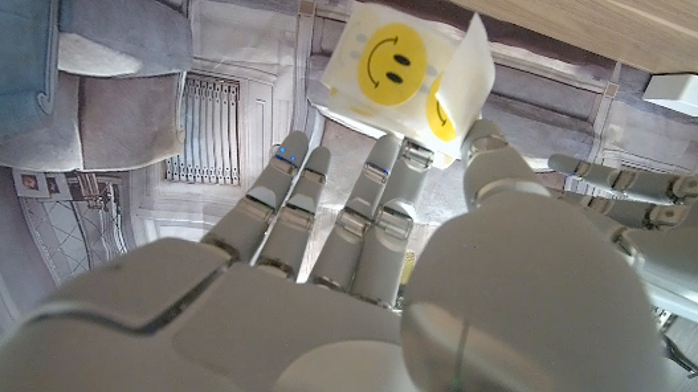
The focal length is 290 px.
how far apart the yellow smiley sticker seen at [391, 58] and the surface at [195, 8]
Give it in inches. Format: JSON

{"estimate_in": 20.7}

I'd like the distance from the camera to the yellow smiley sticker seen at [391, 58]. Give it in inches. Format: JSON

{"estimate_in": 4.9}

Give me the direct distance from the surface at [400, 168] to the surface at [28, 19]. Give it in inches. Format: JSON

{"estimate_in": 26.3}

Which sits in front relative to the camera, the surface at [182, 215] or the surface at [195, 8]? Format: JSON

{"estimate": "surface at [195, 8]"}

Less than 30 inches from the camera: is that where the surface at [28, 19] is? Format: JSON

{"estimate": true}

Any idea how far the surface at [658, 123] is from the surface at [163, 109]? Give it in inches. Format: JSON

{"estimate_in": 39.7}

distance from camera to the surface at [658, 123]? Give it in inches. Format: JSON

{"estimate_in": 24.7}

